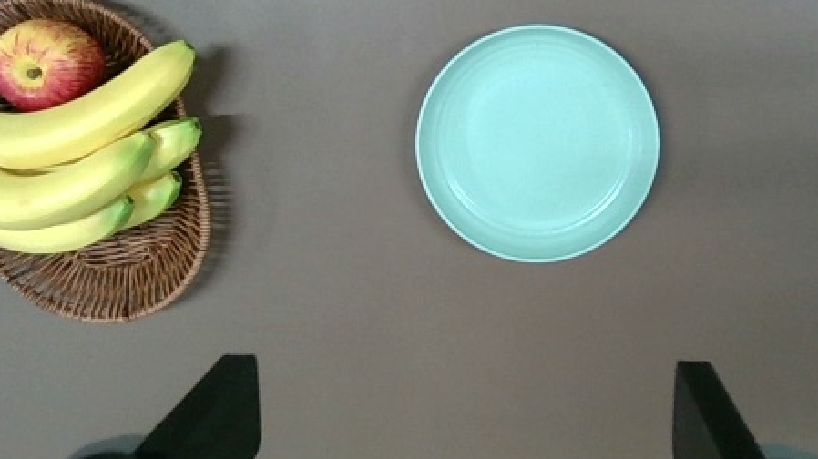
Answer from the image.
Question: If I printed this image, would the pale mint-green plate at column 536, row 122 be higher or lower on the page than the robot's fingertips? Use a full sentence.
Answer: In the image, the pale mint-green plate at column 536, row 122 appears higher than the robot's fingertips.

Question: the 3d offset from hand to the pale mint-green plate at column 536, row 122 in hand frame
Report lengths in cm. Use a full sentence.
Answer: Getting the fingertips onto the pale mint-green plate requires moving 3.0 centimetres to the right, 3.5 centimetres up and 43.7 centimetres forward.

